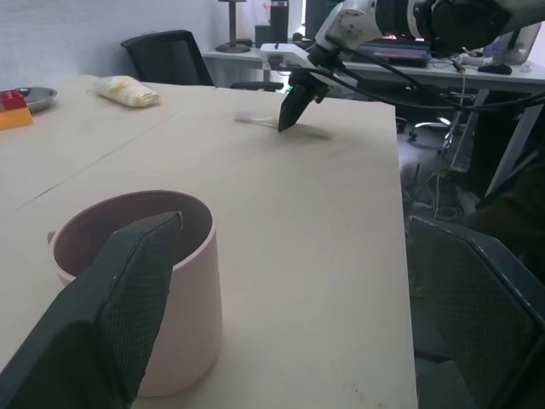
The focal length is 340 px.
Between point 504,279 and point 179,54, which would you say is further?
point 179,54

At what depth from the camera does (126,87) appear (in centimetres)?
67.7

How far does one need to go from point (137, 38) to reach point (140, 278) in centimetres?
110.0

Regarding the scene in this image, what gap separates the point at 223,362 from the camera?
21.0 cm

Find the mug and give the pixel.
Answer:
(192, 328)

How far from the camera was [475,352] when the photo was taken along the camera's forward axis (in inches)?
2.71

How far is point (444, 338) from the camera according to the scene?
82 millimetres

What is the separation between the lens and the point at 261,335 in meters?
0.23

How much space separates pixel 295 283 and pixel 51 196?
30.1cm

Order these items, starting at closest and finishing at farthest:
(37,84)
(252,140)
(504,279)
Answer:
(504,279) < (252,140) < (37,84)

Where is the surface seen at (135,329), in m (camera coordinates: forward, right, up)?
(0.068, -0.028, -0.025)

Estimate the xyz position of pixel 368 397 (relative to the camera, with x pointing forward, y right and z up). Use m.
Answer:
(0.197, 0.057, -0.114)

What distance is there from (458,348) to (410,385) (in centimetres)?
15.9

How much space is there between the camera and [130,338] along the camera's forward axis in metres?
0.07

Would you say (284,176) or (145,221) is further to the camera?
(284,176)

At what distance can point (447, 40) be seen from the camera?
37.5 cm

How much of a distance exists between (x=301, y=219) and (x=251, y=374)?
0.578ft

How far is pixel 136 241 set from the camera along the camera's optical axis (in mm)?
73
